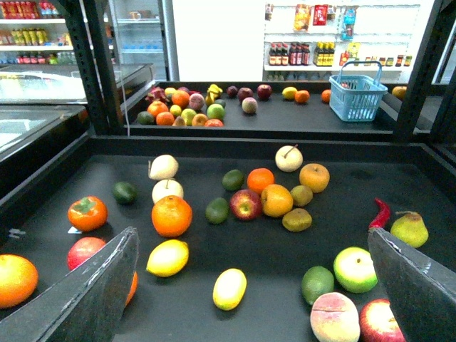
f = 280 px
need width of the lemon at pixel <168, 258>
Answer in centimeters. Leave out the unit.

7.5

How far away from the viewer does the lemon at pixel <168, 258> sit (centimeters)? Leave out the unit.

57.6

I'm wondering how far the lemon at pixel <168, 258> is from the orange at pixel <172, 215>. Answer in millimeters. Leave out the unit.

113

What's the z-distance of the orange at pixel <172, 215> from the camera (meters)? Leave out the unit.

0.660

